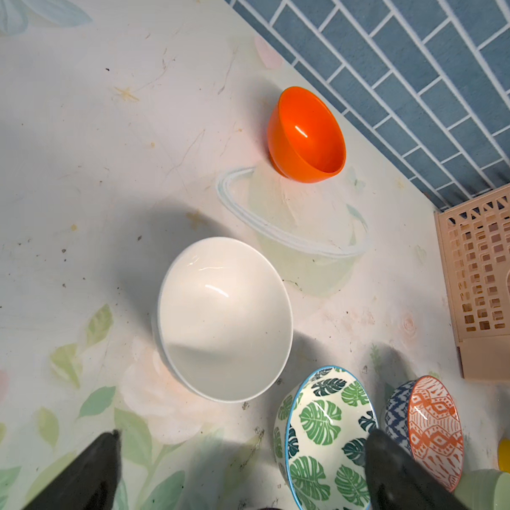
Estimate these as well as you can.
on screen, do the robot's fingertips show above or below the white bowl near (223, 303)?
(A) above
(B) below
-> (B) below
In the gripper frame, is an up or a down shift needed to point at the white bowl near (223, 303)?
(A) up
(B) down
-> (B) down
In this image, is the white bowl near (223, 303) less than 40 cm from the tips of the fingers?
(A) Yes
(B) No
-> (A) Yes
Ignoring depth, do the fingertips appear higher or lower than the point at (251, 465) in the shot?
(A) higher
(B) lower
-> (A) higher
